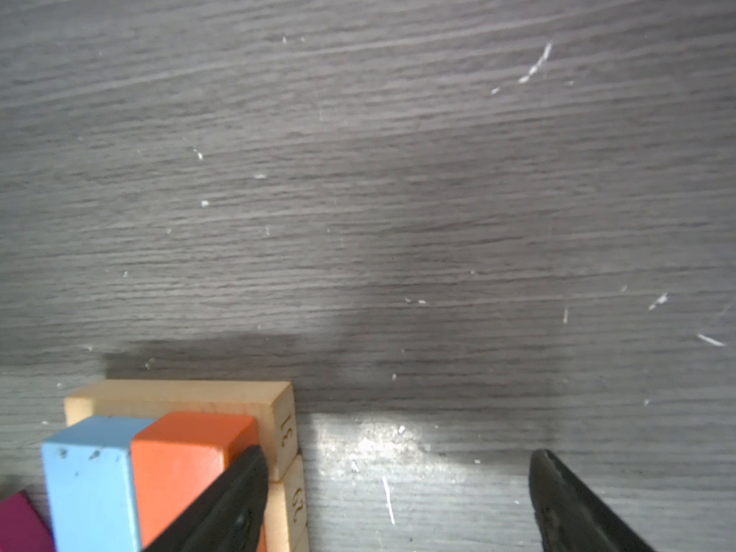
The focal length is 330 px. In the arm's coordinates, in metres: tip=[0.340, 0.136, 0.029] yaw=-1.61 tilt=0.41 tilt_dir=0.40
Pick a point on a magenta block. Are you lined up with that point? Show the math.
Magenta block: pixel (20, 530)
Where the gripper would land: (406, 433)
Gap right in the picture ≈ -0.152 m
Gap up in the picture ≈ -0.046 m
Picture right, in the arm's axes = (cos(yaw), sin(yaw)) = (cos(-1.61), sin(-1.61)) = (-0.039, -0.999)
Picture up, in the arm's axes = (-sin(yaw), cos(yaw)) = (0.999, -0.039)
Move = gap right × picture right + gap up × picture up = -0.152 × (-0.039, -0.999) + (-0.046) × (0.999, -0.039) = (-0.040, 0.154) m
Goal = tip + move = (0.340, 0.136) + (-0.040, 0.154) = (0.300, 0.290) m
Distance to move = √((-0.040)² + 0.154²) = 0.159 m
Lined up (within 0.02 m)? 0.159 ≥ 0.02, so no
